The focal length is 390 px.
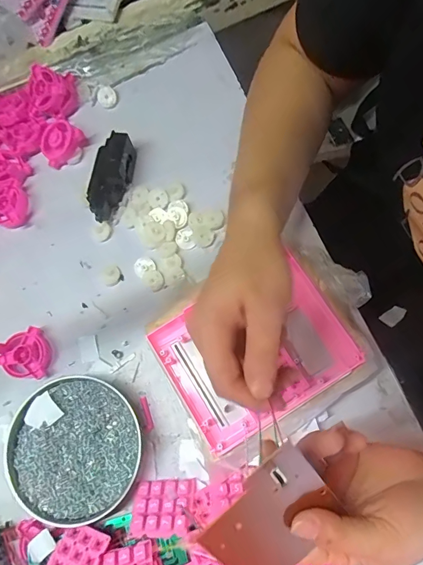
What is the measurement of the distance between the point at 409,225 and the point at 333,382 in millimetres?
151

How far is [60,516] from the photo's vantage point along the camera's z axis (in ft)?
1.20

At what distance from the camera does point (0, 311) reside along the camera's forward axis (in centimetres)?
45.8

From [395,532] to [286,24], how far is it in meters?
0.41

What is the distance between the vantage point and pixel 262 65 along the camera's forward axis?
1.241ft

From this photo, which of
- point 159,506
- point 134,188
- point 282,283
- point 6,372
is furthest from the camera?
point 134,188

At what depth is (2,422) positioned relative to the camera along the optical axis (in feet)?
1.39

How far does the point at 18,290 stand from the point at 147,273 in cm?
15.4

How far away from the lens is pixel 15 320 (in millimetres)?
451

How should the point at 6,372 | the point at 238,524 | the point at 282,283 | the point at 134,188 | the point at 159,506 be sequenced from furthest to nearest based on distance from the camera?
the point at 134,188
the point at 6,372
the point at 159,506
the point at 282,283
the point at 238,524

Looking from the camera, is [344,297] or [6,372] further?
[6,372]

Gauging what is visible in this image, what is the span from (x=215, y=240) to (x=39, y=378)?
239 mm

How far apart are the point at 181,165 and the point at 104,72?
160 mm

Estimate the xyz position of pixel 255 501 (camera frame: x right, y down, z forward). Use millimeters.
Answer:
(25, 122, 207)

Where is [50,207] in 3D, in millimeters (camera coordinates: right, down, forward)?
(-187, -85, 487)

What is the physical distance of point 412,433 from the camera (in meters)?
0.35

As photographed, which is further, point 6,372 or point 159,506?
point 6,372

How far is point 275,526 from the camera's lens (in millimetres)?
215

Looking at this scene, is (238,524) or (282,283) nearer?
(238,524)

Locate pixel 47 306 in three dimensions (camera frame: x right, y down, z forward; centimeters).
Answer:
(-18.2, 3.0, 45.3)

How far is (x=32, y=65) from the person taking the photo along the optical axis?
502mm

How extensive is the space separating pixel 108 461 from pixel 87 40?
1.631ft

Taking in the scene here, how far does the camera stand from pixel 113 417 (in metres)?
0.40
